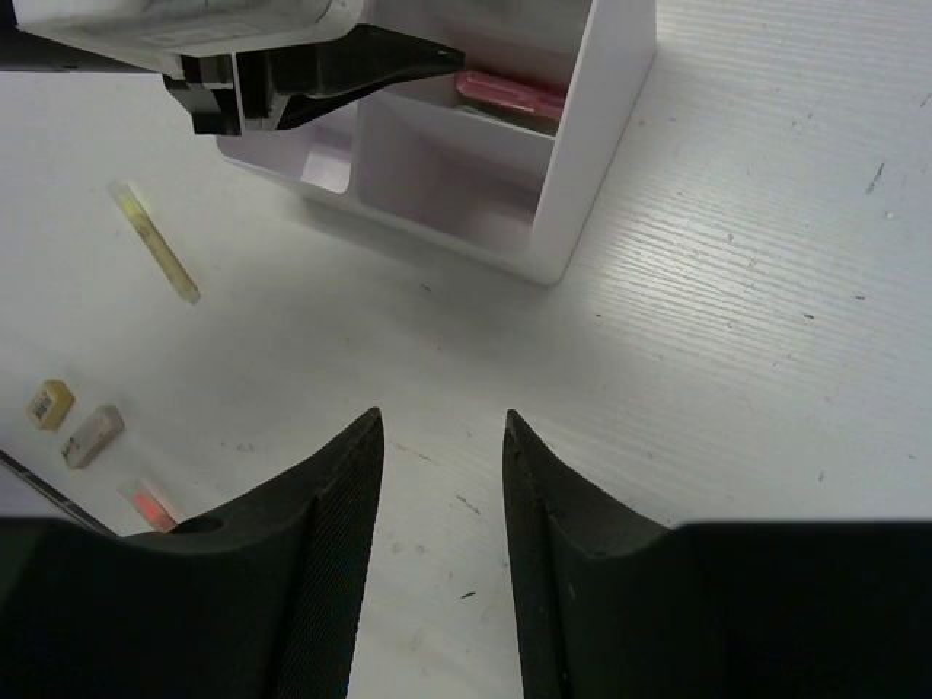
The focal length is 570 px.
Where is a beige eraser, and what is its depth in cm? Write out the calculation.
Location: (53, 399)
Edges: (38, 426), (63, 383)
Apparent size = √((63 − 38)² + (426 − 383)²) = 50 px
Physical size ≈ 3.7 cm
Distance from the camera = focal length × physical size ÷ apparent size = 570 × 3.7 ÷ 50 = 42.2 cm
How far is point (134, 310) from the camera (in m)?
0.418
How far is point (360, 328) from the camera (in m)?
0.349
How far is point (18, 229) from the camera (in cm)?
47.1
